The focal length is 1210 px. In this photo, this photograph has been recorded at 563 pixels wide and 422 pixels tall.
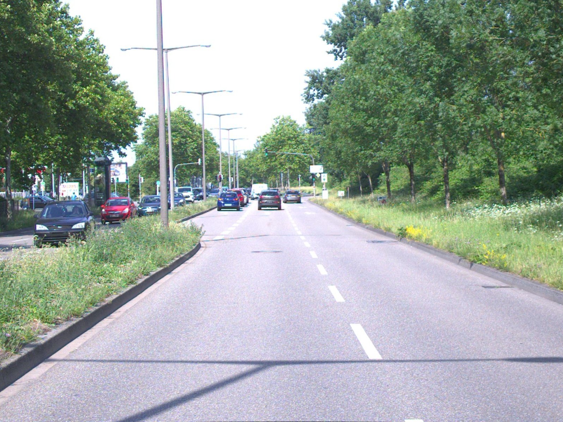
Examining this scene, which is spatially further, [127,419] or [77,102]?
[77,102]

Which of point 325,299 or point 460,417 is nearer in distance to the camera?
point 460,417

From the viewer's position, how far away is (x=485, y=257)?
24792 millimetres

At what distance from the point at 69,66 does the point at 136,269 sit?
36099mm

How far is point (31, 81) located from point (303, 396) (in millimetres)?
47047

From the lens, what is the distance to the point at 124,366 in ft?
35.2

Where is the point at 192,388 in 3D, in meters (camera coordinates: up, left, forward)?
(-1.41, 0.71, 9.64)

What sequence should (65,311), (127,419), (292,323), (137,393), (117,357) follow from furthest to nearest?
(292,323), (65,311), (117,357), (137,393), (127,419)

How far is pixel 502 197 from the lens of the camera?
52.2 m

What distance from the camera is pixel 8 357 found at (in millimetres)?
9948

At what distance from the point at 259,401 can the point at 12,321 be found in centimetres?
395

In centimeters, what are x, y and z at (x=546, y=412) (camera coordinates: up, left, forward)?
(-142, -188, 854)

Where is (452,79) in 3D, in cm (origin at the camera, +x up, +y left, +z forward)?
(461, -605, 4254)

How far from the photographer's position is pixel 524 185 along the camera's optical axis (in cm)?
5025

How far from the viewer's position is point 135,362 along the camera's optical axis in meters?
11.0

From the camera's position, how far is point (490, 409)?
860cm

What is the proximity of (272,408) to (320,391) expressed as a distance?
2.76ft

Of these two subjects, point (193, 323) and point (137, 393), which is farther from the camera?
point (193, 323)

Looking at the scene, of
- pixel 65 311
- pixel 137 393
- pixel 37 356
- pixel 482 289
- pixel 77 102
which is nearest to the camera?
pixel 137 393

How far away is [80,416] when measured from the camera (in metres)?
8.35

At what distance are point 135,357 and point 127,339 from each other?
5.00 feet

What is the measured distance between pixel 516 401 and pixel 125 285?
9337mm

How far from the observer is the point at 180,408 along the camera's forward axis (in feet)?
28.3
